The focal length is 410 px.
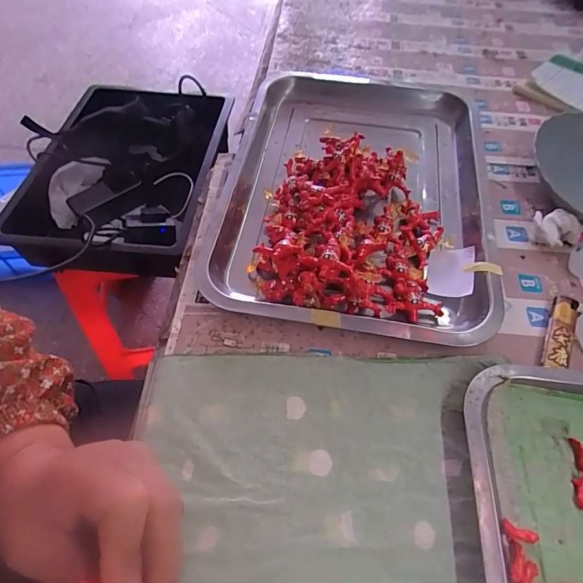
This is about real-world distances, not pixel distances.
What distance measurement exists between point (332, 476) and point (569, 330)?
0.23 metres

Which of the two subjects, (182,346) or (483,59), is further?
(483,59)

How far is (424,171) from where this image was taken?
1.560ft

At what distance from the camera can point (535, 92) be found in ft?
1.73

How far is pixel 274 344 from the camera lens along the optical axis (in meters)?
0.34

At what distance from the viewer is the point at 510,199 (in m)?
0.43

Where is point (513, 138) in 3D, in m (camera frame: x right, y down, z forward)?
(0.264, -0.182, 0.486)

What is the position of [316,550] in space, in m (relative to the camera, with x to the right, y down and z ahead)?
(0.016, 0.165, 0.261)

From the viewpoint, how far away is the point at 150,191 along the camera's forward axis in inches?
31.41

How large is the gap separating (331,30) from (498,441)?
0.64m

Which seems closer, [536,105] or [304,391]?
[304,391]

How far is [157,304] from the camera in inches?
48.27

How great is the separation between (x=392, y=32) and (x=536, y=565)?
0.69 metres

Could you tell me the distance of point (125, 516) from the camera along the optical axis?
0.19 metres

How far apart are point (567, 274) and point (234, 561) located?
367 millimetres

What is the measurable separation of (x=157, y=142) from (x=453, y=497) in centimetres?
83.3

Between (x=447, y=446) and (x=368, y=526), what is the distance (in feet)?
0.26

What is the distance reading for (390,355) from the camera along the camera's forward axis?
1.109 feet

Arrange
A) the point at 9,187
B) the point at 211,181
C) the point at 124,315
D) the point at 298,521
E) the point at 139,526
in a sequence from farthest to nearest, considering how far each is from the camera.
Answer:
1. the point at 9,187
2. the point at 124,315
3. the point at 211,181
4. the point at 298,521
5. the point at 139,526

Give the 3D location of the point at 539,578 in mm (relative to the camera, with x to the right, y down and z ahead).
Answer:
(152, 176, 250)

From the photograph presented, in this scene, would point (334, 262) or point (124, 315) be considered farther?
point (124, 315)

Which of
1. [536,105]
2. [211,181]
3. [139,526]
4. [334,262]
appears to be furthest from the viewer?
[536,105]

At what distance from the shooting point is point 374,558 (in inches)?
10.18
